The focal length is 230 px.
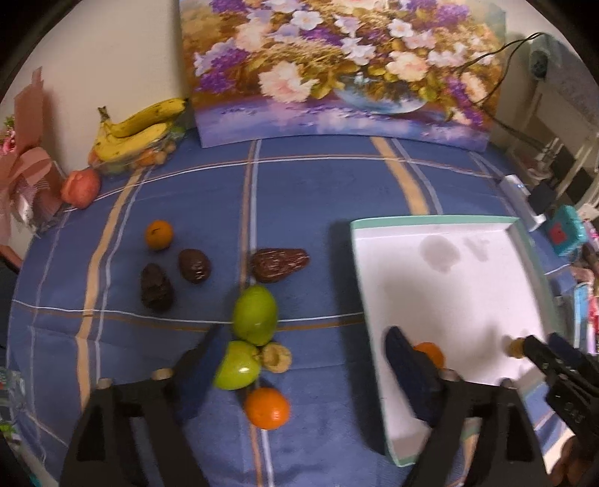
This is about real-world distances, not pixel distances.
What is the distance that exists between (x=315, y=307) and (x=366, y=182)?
0.574 ft

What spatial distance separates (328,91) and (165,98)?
0.30 metres

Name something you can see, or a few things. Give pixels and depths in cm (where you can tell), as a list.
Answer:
- flower painting [337,67]: 24.8 cm
- red fruit [81,187]
- loose orange [267,407]: 14.4 cm
- tray [487,221]: 23.4 cm

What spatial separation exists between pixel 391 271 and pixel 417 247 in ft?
0.16

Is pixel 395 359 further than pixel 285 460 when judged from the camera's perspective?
No

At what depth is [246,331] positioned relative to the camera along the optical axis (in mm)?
170

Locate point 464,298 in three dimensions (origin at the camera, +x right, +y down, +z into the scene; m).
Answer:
(0.177, 0.039, 0.206)

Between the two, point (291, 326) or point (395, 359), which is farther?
point (291, 326)

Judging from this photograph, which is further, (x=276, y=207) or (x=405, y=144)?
(x=405, y=144)

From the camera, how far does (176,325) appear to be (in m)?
0.20

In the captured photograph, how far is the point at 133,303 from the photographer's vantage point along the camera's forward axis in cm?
20.4

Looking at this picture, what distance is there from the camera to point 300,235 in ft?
0.79

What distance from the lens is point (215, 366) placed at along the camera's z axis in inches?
3.45

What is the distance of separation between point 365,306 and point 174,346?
180 mm

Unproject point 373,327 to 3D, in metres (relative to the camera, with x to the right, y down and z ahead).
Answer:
(0.064, 0.059, 0.196)

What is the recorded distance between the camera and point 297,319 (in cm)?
20.3

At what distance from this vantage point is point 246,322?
171mm

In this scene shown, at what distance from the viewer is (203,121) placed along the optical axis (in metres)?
0.29
